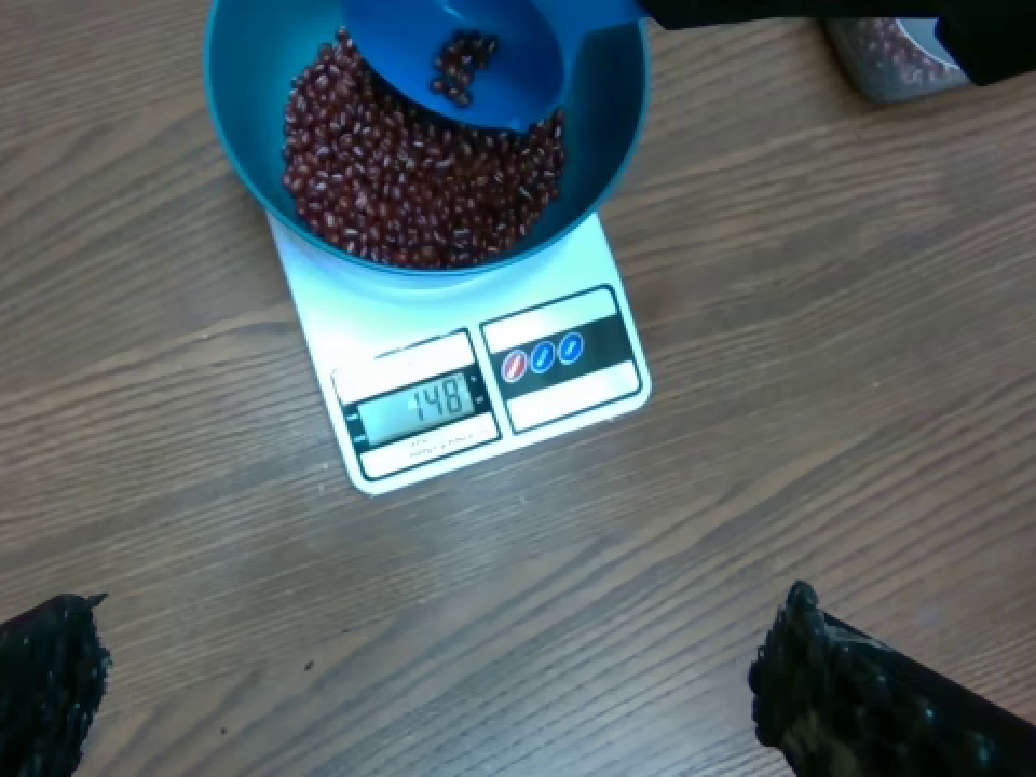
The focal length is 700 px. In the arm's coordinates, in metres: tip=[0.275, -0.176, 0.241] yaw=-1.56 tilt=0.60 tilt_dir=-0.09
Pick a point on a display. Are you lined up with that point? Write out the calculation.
Display: pixel (430, 402)
Where the gripper would land, going straight down: (405, 532)
Gap right in the image ~ 0.011 m
Gap up in the image ~ 0.062 m
Image right, in the arm's axes = (cos(yaw), sin(yaw)) = (cos(-1.56), sin(-1.56)) = (0.011, -1.000)
Image up, in the arm's axes = (-sin(yaw), cos(yaw)) = (1.000, 0.011)
Move = gap right * image right + gap up * image up = 0.011 * (0.011, -1.000) + 0.062 * (1.000, 0.011) = (0.062, -0.010) m
New position = tip + move = (0.275, -0.176) + (0.062, -0.010) = (0.337, -0.186) m
Distance to move = sqrt(0.062**2 + (-0.010)**2) = 0.063 m
Lined up (within 0.02 m)? 0.063 >= 0.02, so no
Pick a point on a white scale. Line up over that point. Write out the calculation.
White scale: pixel (478, 363)
Where the gripper would land, going straight down: (405, 532)
Gap right in the image ~ 0.033 m
Gap up in the image ~ 0.081 m
Image right, in the arm's axes = (cos(yaw), sin(yaw)) = (cos(-1.56), sin(-1.56)) = (0.011, -1.000)
Image up, in the arm's axes = (-sin(yaw), cos(yaw)) = (1.000, 0.011)
Move = gap right * image right + gap up * image up = 0.033 * (0.011, -1.000) + 0.081 * (1.000, 0.011) = (0.081, -0.032) m
New position = tip + move = (0.275, -0.176) + (0.081, -0.032) = (0.356, -0.208) m
Distance to move = sqrt(0.081**2 + (-0.032)**2) = 0.087 m
Lined up to begin with (within 0.02 m)? 0.087 >= 0.02, so no
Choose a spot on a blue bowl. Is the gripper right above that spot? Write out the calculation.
Blue bowl: pixel (266, 33)
Where the gripper would land, going straight down: (405, 532)
Gap right in the image ~ -0.062 m
Gap up in the image ~ 0.209 m
Image right, in the arm's axes = (cos(yaw), sin(yaw)) = (cos(-1.56), sin(-1.56)) = (0.011, -1.000)
Image up, in the arm's axes = (-sin(yaw), cos(yaw)) = (1.000, 0.011)
Move = gap right * image right + gap up * image up = -0.062 * (0.011, -1.000) + 0.209 * (1.000, 0.011) = (0.208, 0.064) m
New position = tip + move = (0.275, -0.176) + (0.208, 0.064) = (0.483, -0.112) m
Distance to move = sqrt(0.208**2 + 0.064**2) = 0.218 m
Lined up (within 0.02 m)? 0.218 >= 0.02, so no
